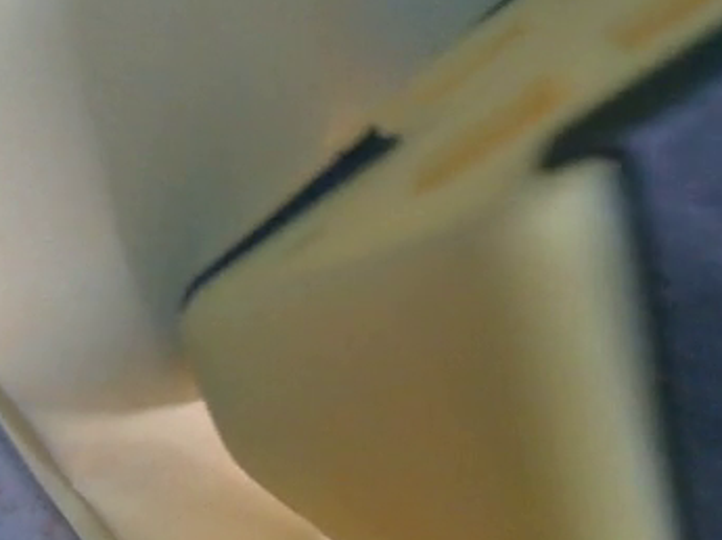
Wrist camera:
how far apart the surface at (176, 386) and the surface at (153, 19)
A) 0.03 metres
B) 0.01 metres
C) 0.02 metres
=> A
Give me the depth of the surface at (103, 38).
A) 0.09 metres
B) 0.07 metres
C) 0.05 metres
=> B
I'm checking: the surface at (162, 266) further than 0.1 metres from the camera?
A) No
B) Yes
=> A
